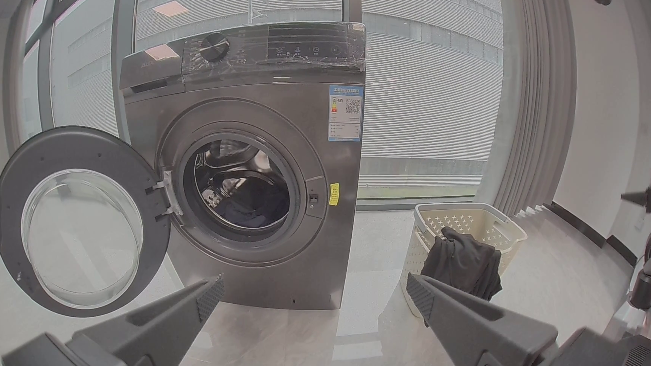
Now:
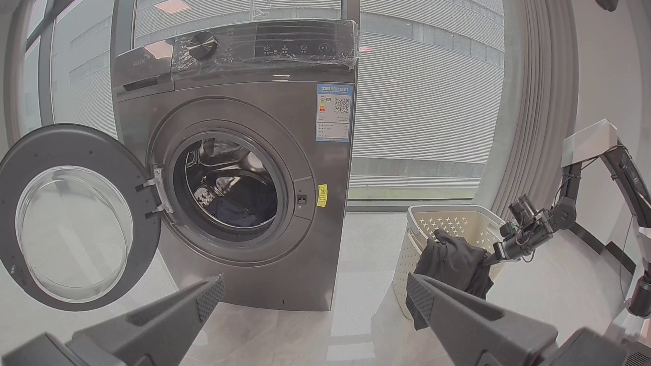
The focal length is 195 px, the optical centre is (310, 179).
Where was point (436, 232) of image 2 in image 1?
[443, 230]
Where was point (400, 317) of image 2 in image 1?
[407, 314]
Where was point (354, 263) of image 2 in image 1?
[361, 261]
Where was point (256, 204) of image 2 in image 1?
[262, 204]
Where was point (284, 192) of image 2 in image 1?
[297, 191]
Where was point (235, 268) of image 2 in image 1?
[245, 269]
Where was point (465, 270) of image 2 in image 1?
[473, 267]
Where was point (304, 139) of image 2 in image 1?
[316, 139]
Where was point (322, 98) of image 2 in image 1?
[334, 99]
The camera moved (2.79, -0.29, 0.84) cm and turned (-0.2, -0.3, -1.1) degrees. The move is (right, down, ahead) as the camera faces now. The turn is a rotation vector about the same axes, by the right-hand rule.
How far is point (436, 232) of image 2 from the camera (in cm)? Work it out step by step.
Same point in image 1: (443, 230)
Lens distortion: too large to triangulate
Depth by eye ≈ 47.8 cm
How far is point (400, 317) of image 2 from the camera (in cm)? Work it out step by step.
Same point in image 1: (407, 314)
Lens distortion: too large to triangulate
Depth by eye ≈ 57.4 cm
